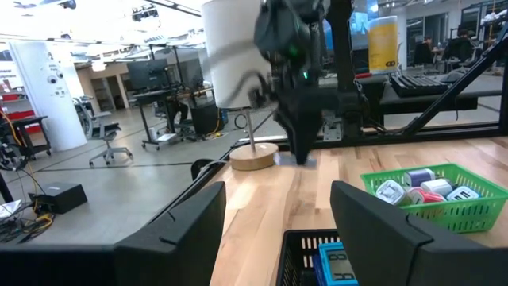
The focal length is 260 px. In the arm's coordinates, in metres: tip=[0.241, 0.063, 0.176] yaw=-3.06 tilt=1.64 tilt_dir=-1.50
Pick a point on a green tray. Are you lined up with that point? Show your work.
Green tray: pixel (468, 215)
Going straight down, the gripper lands: below the image
Gap right in the image ≈ 0.229 m
Gap up in the image ≈ 0.186 m
Image right, in the arm's axes = (cos(yaw), sin(yaw)) = (cos(-3.06), sin(-3.06)) = (-0.997, -0.082)
Image up, in the arm's axes = (-sin(yaw), cos(yaw)) = (0.082, -0.997)
Move = gap right * image right + gap up * image up = 0.229 * (-0.997, -0.082) + 0.186 * (0.082, -0.997) = (-0.213, -0.204) m
New position = tip + move = (0.241, 0.063) + (-0.213, -0.204) = (0.028, -0.141) m
Distance to move = sqrt((-0.213)^2 + (-0.204)^2) = 0.295 m
Lined up (within 0.02 m)? 0.295 >= 0.02, so no
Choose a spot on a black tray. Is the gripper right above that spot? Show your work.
Black tray: pixel (300, 241)
Going straight down, the gripper lands: below the image
Gap right in the image ≈ 0.014 m
Gap up in the image ≈ 0.164 m
Image right, in the arm's axes = (cos(yaw), sin(yaw)) = (cos(-3.06), sin(-3.06)) = (-0.997, -0.082)
Image up, in the arm's axes = (-sin(yaw), cos(yaw)) = (0.082, -0.997)
Move = gap right * image right + gap up * image up = 0.014 * (-0.997, -0.082) + 0.164 * (0.082, -0.997) = (-0.001, -0.165) m
New position = tip + move = (0.241, 0.063) + (-0.001, -0.165) = (0.240, -0.102) m
Distance to move = sqrt((-0.001)^2 + (-0.165)^2) = 0.165 m
Lined up (within 0.02 m)? 0.165 >= 0.02, so no
